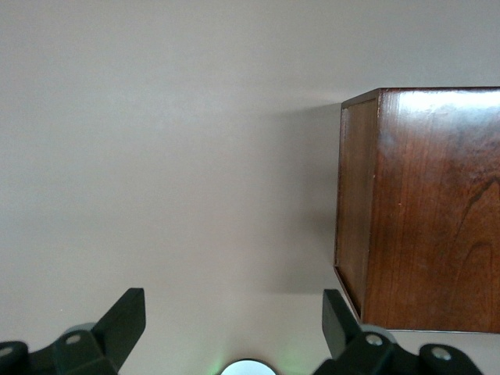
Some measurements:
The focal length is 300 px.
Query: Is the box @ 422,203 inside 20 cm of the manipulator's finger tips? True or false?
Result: false
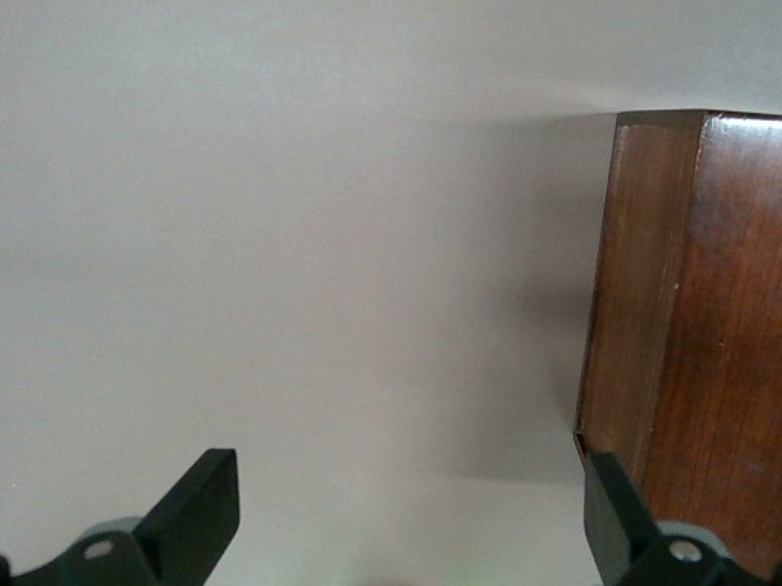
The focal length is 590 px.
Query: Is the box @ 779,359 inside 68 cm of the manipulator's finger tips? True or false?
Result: true
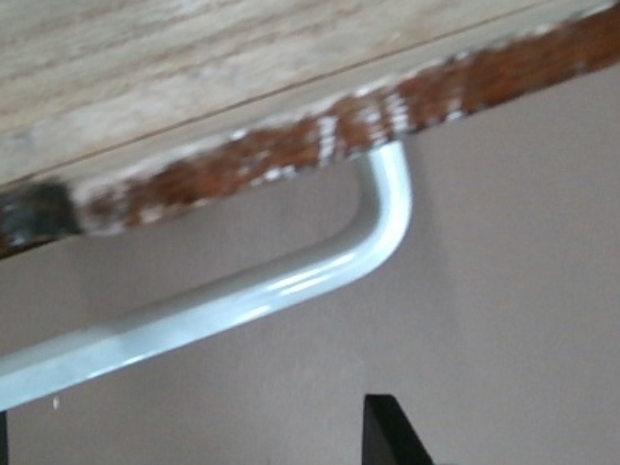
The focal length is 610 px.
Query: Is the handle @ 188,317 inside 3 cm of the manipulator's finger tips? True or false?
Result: false
